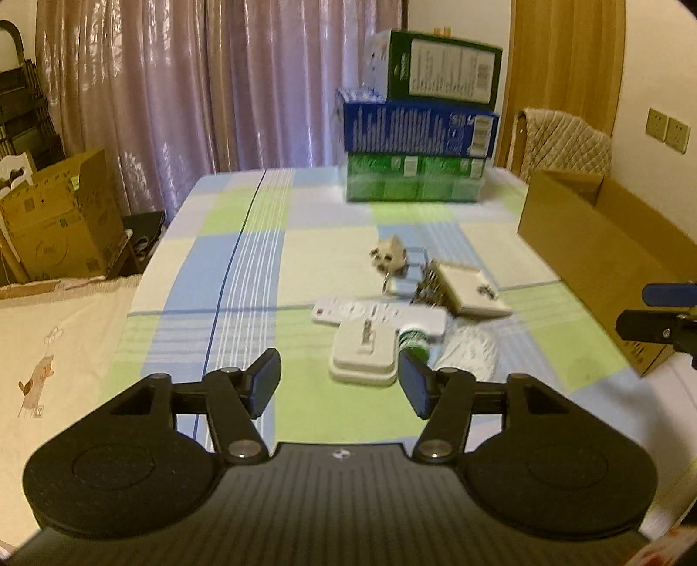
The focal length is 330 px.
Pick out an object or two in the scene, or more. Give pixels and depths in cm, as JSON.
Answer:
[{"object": "white adapter", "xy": [365, 354], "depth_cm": 28.6}, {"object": "desk", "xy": [244, 279], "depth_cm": 41.1}]

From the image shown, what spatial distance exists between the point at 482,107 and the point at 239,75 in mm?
1142

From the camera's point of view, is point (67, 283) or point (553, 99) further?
point (67, 283)

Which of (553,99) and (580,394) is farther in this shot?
(553,99)

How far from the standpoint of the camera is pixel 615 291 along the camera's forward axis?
30.3 centimetres

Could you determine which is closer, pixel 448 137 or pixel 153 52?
pixel 448 137

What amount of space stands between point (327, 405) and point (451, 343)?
132 mm

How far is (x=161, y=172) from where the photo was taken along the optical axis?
1398 mm

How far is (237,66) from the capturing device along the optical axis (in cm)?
114.8

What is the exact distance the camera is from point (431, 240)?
48.6 cm

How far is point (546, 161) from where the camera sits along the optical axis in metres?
0.708

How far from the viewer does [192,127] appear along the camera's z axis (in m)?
1.297

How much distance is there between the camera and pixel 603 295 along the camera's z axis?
1.072 ft

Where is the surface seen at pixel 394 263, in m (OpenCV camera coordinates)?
(0.065, -0.016, 0.399)

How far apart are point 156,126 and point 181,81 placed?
0.250 m

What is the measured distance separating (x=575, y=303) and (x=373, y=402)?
0.325 meters

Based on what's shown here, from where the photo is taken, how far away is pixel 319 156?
4.874 ft

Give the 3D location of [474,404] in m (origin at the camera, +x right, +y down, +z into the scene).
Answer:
(0.040, 0.038, 0.087)
